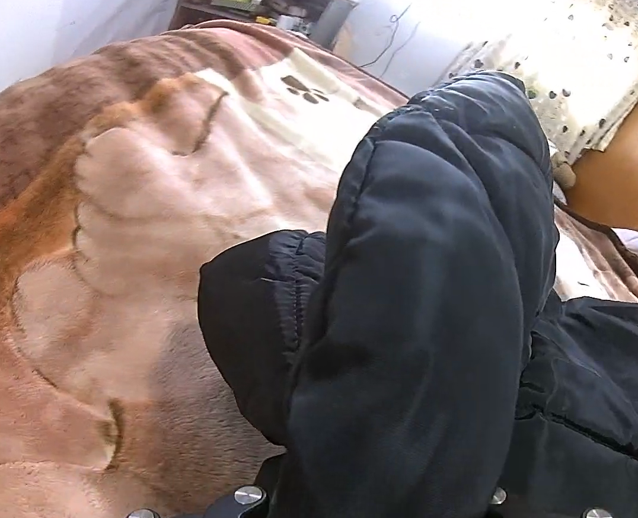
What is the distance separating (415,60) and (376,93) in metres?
0.996

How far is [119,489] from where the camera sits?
0.162 m

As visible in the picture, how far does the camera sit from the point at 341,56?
1.667m

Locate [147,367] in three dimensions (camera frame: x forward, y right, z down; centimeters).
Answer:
(21.9, -11.8, 6.6)

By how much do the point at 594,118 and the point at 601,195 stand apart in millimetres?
485

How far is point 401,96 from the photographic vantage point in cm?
105.6

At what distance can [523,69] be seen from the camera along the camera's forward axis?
1.461 metres

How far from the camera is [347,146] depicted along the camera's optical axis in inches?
23.31

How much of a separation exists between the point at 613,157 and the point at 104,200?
1989 millimetres

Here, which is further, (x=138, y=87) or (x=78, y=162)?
(x=138, y=87)

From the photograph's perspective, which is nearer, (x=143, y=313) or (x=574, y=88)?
(x=143, y=313)

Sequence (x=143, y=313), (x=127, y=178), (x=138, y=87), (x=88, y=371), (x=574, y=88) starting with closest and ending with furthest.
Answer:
1. (x=88, y=371)
2. (x=143, y=313)
3. (x=127, y=178)
4. (x=138, y=87)
5. (x=574, y=88)

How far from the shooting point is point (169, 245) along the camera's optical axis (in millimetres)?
282

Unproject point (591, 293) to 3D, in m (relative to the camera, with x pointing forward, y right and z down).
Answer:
(0.738, 0.685, 0.057)

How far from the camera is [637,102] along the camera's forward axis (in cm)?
125.0

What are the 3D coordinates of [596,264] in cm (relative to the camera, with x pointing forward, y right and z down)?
(93.4, 88.5, -2.4)

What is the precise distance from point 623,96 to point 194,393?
218.6 cm

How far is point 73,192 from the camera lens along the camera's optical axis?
0.265m

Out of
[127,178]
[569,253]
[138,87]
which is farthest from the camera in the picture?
[569,253]

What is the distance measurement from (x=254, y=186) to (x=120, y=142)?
0.512 ft

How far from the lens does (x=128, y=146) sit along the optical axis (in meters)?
0.309

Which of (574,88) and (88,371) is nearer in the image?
(88,371)

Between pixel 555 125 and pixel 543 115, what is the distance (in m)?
0.084
